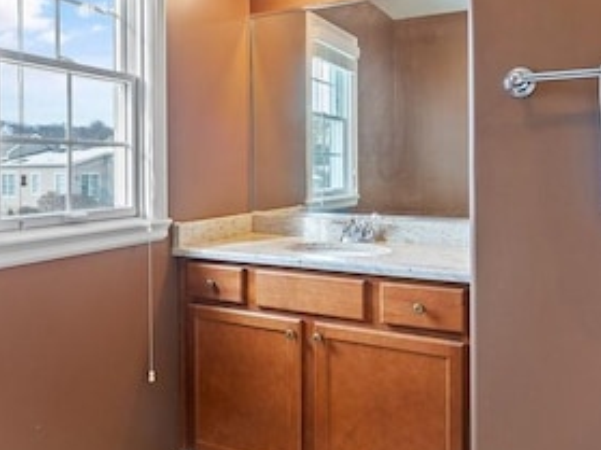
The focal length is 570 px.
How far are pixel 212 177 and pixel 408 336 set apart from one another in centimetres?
106

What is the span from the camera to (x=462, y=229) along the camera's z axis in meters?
2.30

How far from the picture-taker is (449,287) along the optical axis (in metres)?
1.75

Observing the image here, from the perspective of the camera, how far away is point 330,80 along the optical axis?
2.53 m

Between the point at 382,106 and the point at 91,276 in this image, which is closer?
the point at 91,276

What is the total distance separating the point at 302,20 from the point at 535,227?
156 cm

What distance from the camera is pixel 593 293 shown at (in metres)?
1.37

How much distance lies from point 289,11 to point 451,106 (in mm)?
859

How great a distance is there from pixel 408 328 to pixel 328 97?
115 centimetres

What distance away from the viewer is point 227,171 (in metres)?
2.50

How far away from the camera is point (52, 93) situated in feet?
5.65

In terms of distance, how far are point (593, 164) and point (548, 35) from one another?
319 millimetres

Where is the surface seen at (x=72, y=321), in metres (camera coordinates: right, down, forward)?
(-0.72, 0.30, 1.78)

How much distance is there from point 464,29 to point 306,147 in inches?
32.5

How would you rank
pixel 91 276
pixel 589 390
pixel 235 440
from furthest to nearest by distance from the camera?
pixel 235 440, pixel 91 276, pixel 589 390

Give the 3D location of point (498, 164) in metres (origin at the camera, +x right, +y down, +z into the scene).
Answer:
(0.48, -0.15, 1.42)

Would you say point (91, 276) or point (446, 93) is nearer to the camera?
point (91, 276)

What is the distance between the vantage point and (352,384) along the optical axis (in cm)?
194

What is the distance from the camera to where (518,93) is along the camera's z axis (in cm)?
136

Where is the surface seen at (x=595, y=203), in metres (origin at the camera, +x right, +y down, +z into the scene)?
(0.67, -0.06, 1.34)

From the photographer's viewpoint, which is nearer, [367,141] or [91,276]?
[91,276]

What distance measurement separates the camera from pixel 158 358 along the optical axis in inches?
85.2

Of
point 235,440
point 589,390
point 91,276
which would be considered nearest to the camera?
point 589,390
